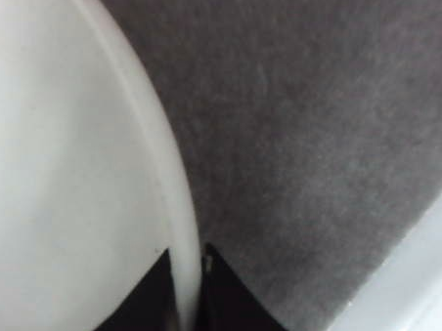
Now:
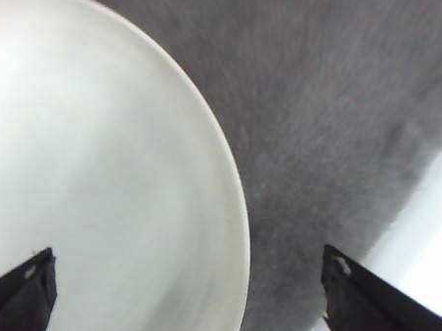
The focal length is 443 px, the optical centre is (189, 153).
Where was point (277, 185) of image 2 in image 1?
[305, 137]
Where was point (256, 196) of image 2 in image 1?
[280, 152]
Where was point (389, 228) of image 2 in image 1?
out of view
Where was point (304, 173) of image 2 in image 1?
[340, 122]
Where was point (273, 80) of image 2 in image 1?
[299, 4]
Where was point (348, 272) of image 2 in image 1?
on the gripper
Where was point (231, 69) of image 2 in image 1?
out of view
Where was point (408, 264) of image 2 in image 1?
out of view
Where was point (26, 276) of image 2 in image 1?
on the gripper
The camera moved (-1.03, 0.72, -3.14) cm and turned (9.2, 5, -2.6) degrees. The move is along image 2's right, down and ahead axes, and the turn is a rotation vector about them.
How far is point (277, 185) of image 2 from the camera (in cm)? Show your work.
In image 1: (305, 137)
Lens distortion: small
Without the rotation = (305, 137) rotated by (-9.2, -5, 2.6) degrees = (264, 212)
Parallax in y = 212 - 185 = 27 px
Pixels from centre = 212 - 153 = 59 px
Depth = (focal length * move down - pixels from centre * move ahead) / parallax = (443 * 0.72 - 59 * (-3.14)) / 27 = (318.96 - (-185.26)) / 27 = 504.22 / 27 = 18.7 cm
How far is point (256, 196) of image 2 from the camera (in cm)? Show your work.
In image 1: (280, 152)
Lens distortion: small
Without the rotation = (280, 152) rotated by (-9.2, -5, 2.6) degrees = (240, 227)
Parallax in y = 227 - 196 = 31 px
Pixels from centre = 227 - 153 = 74 px
Depth = (focal length * move down - pixels from centre * move ahead) / parallax = (443 * 0.72 - 74 * (-3.14)) / 31 = (318.96 - (-232.36)) / 31 = 551.32 / 31 = 17.8 cm
